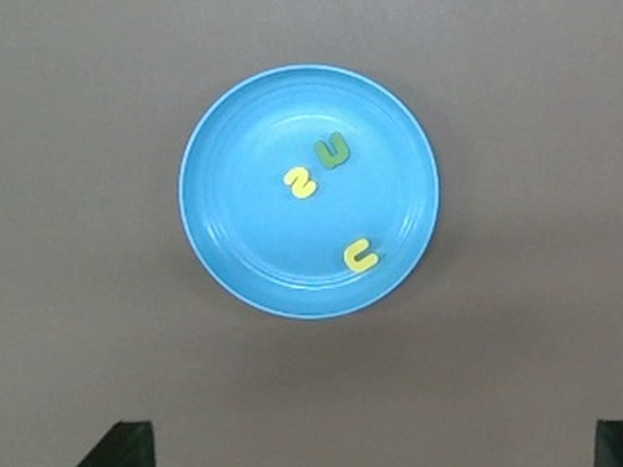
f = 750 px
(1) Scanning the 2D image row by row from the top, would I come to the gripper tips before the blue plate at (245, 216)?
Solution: No.
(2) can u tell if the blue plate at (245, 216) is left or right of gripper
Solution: That's left.
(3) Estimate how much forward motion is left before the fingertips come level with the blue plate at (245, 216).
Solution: 16.6in forward.
